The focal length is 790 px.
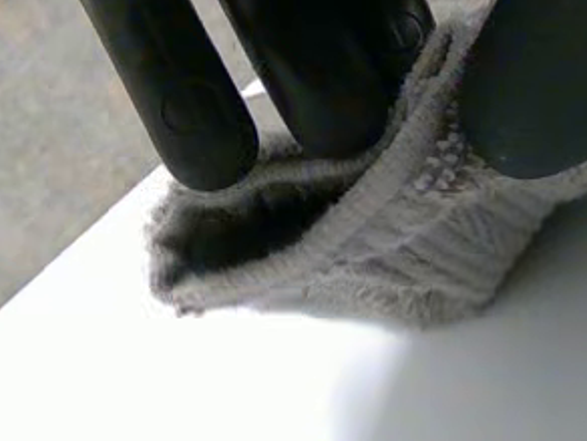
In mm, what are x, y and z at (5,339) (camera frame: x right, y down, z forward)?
(-190, 79, 578)

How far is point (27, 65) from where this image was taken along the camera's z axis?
0.62 metres

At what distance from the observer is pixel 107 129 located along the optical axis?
25.31 inches

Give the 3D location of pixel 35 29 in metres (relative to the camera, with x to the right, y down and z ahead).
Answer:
(-0.188, -0.142, 0.614)

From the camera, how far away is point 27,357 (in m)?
0.51

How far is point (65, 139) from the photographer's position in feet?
2.10

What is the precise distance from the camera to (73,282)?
56.6 centimetres

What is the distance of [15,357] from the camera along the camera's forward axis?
0.53 meters

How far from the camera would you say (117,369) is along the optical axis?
15.36 inches

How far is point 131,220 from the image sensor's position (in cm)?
59.0

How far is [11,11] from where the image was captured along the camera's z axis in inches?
23.91
